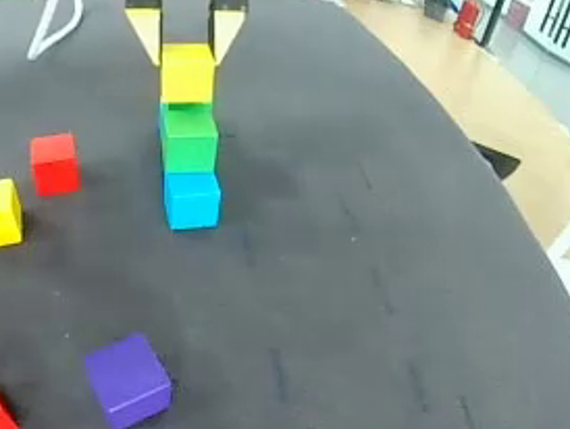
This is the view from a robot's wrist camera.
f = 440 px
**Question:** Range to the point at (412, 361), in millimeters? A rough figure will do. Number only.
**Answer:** 246

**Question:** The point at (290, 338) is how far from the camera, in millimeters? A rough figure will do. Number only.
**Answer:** 236

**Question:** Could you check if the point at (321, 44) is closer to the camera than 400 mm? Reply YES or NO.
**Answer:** NO

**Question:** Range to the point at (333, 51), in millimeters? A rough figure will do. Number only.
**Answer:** 573

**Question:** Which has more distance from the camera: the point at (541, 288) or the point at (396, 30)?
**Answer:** point at (396, 30)

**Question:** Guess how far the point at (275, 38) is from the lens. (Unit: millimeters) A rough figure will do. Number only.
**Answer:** 560

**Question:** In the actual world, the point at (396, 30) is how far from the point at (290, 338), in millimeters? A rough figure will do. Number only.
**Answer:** 3781

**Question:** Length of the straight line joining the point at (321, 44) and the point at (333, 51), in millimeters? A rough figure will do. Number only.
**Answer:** 21

